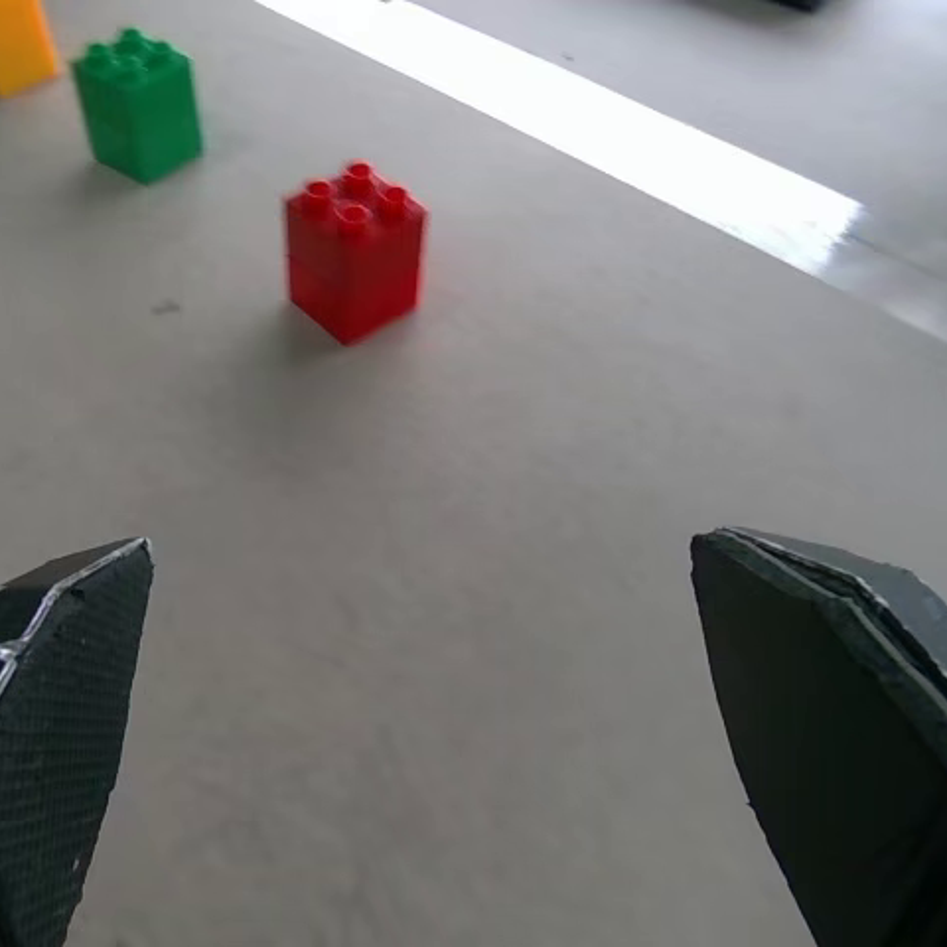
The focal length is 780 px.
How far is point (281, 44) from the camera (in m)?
0.336
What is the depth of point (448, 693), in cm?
16.5
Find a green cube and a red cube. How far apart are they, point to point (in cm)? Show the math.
Green cube: at (135, 83), depth: about 25.0 cm
Red cube: at (354, 225), depth: about 20.2 cm
Gap across the image: about 9.6 cm
Depth gap = 25.0 - 20.2 = 4.8 cm
Distance = sqrt(gap across the image^2 + depth gap^2) = sqrt(9.6^2 + 4.8^2) = 10.7 cm
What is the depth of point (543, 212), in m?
0.265
